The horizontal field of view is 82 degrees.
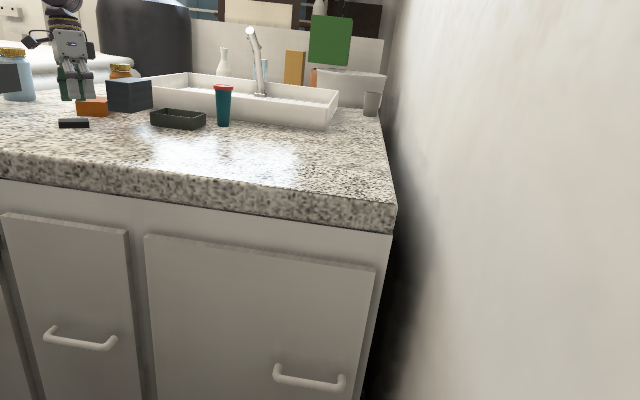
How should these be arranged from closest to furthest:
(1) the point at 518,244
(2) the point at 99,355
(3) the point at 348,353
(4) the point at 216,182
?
(1) the point at 518,244 → (4) the point at 216,182 → (3) the point at 348,353 → (2) the point at 99,355

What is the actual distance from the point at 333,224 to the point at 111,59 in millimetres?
1620

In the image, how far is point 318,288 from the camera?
69.6cm

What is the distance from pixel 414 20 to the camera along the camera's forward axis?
144.1 centimetres

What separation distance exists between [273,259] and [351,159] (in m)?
0.317

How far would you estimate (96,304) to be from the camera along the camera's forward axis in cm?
77.3

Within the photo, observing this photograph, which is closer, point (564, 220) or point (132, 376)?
point (564, 220)

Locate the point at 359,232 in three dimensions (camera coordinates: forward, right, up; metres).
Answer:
(0.663, 0.071, -0.058)

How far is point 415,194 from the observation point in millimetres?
925

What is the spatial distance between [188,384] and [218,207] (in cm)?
44.5

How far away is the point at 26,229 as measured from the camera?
2.365 ft

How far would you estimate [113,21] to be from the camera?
1.819m

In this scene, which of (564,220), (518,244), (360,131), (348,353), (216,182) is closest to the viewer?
(564,220)

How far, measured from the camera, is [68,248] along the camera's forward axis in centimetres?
72.7

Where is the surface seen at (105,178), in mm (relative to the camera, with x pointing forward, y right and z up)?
(679, -394, 40)

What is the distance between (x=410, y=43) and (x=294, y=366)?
49.63 inches

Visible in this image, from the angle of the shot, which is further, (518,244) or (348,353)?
(348,353)

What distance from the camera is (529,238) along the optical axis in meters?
0.343

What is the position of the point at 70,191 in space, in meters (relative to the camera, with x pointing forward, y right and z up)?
(0.698, -0.472, 0.016)

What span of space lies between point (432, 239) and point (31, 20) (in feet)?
10.891

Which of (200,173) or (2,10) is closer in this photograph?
(200,173)

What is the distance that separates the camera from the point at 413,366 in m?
0.706

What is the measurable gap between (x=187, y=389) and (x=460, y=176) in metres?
0.746
